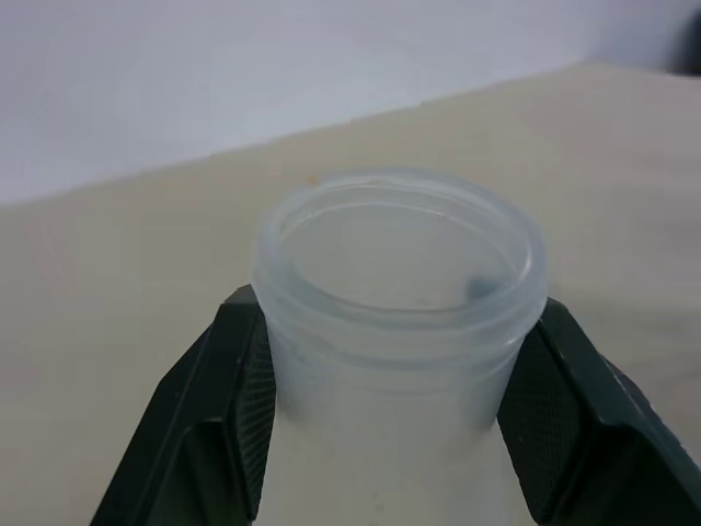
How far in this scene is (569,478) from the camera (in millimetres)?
62

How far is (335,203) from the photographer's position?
8.7cm

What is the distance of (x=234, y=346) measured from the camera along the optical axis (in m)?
0.065

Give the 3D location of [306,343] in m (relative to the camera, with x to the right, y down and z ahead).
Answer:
(-0.007, 0.012, 0.067)

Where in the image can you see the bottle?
(400, 295)

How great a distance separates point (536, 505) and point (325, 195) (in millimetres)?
66

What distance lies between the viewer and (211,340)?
0.067 m

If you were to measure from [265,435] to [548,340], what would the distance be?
0.158ft

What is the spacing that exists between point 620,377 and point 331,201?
2.29 inches

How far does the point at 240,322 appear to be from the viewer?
7.0 centimetres

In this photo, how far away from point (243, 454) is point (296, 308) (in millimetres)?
22

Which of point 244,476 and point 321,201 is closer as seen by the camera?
point 244,476

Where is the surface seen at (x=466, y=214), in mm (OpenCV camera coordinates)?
(24, -10, 88)

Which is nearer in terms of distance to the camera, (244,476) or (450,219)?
(244,476)

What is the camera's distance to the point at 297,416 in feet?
0.256

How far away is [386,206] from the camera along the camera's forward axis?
88mm

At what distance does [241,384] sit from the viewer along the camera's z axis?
0.061m
